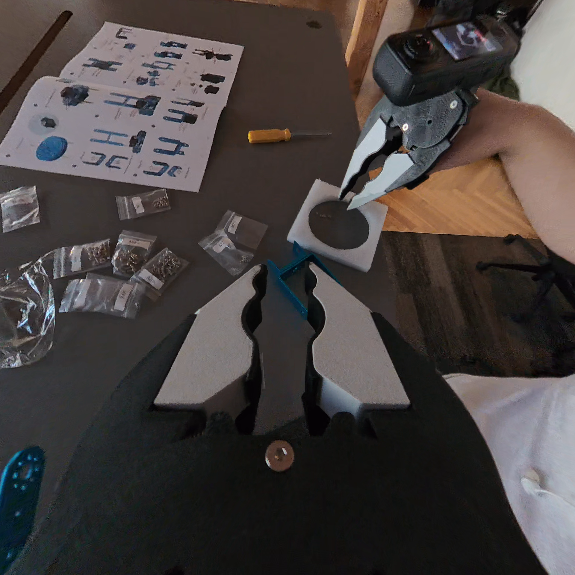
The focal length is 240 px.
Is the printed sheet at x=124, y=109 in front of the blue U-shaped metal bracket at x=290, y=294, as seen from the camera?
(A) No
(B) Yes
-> (A) No
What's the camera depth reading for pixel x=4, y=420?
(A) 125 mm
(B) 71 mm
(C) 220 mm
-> (C) 220 mm
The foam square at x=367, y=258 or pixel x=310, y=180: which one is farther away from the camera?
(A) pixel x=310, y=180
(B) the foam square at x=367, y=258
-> (A) pixel x=310, y=180
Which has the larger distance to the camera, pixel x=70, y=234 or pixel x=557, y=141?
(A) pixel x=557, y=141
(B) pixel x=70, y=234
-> (B) pixel x=70, y=234
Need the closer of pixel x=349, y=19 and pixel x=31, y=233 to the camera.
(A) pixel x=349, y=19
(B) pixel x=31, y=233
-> (B) pixel x=31, y=233
